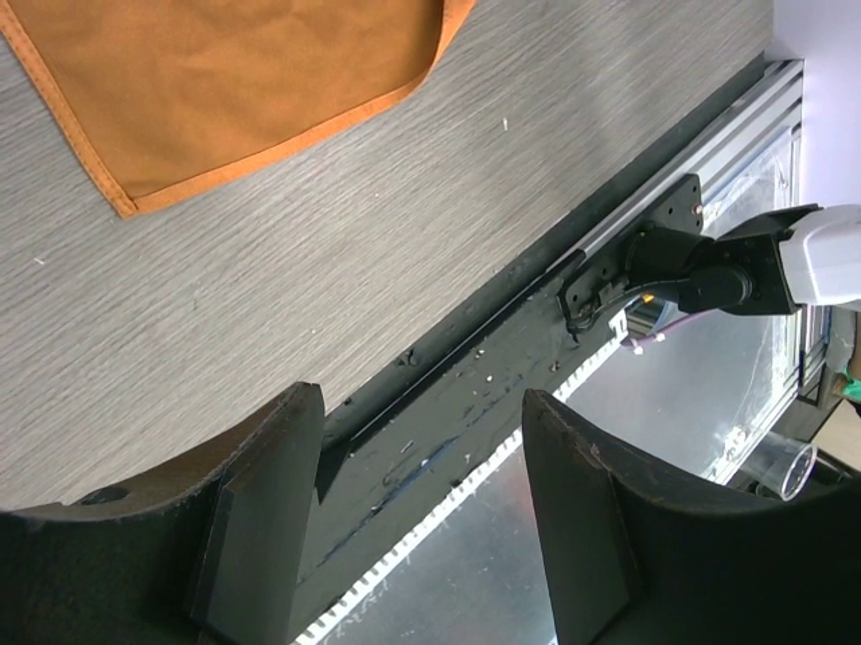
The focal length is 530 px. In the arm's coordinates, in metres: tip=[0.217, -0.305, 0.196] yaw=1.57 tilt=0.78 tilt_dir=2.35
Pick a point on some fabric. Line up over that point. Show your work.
Fabric: at (175, 97)
Going straight down, the gripper lands at: (232, 263)
Gap right in the picture ≈ -0.017 m
Gap up in the picture ≈ 0.084 m
Picture right, in the arm's axes = (cos(yaw), sin(yaw)) = (cos(1.57), sin(1.57)) = (0.001, 1.000)
Picture up, in the arm's axes = (-sin(yaw), cos(yaw)) = (-1.000, 0.001)
Move = gap right × picture right + gap up × picture up = -0.017 × (0.001, 1.000) + 0.084 × (-1.000, 0.001) = (-0.084, -0.017) m
Target = tip + move = (0.217, -0.305) + (-0.084, -0.017) = (0.133, -0.322) m
Length of the move = √((-0.084)² + (-0.017)²) = 0.086 m
Lined up before moving (within 0.02 m)? 0.086 ≥ 0.02, so no
